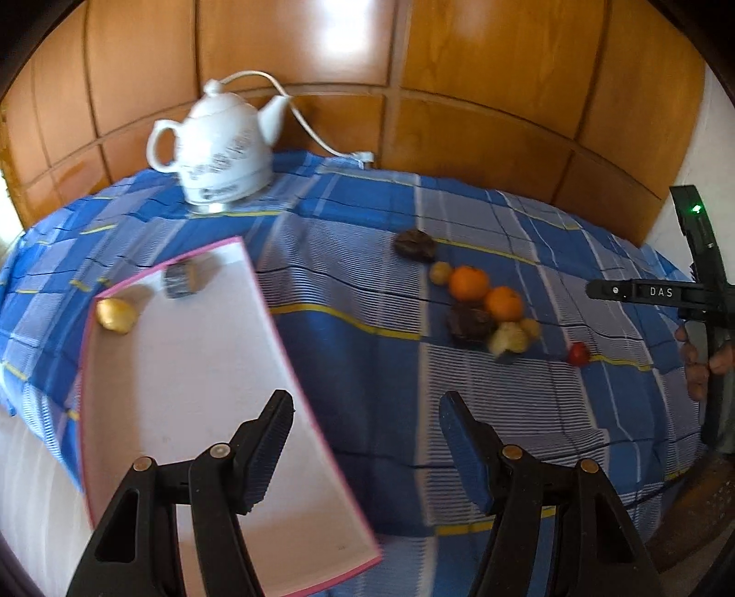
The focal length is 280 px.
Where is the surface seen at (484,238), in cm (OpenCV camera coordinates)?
(16.6, -11.4, 35.7)

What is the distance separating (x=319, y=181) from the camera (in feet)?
1.364

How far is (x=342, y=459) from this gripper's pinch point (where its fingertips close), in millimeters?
65

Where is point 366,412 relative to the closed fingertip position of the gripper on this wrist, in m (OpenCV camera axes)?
(0.001, 0.027, 0.052)

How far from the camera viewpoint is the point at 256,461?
72 mm

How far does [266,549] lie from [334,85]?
2.019 ft

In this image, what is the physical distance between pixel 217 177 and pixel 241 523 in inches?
15.55

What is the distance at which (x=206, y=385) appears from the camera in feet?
0.628

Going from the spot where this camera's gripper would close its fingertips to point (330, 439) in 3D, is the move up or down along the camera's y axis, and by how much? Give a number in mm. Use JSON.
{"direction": "down", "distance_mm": 43}

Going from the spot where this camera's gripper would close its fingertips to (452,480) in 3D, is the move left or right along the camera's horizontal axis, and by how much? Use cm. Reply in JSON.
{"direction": "right", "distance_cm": 6.0}

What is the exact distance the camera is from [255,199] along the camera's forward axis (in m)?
0.373

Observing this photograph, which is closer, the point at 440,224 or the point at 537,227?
the point at 440,224

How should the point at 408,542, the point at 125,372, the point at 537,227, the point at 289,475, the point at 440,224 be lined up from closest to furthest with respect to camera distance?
1. the point at 408,542
2. the point at 289,475
3. the point at 125,372
4. the point at 440,224
5. the point at 537,227

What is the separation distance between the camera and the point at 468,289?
254 millimetres

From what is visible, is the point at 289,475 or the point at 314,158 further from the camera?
the point at 314,158

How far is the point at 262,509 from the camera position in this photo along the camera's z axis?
14.2 cm

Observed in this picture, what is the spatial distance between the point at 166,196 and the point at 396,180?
0.417m

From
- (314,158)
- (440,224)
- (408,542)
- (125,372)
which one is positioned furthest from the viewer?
(314,158)

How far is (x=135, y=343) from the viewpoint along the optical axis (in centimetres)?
20.6

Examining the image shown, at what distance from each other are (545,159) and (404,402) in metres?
0.563

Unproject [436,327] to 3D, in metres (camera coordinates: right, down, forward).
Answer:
(0.065, 0.006, 0.252)

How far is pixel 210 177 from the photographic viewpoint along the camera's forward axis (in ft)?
1.021

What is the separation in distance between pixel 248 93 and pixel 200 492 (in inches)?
23.74

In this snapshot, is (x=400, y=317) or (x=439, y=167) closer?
(x=400, y=317)

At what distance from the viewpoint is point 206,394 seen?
0.187 meters

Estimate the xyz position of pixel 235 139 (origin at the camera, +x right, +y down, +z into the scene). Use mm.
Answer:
(-174, -243, 292)

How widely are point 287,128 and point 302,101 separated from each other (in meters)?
0.066
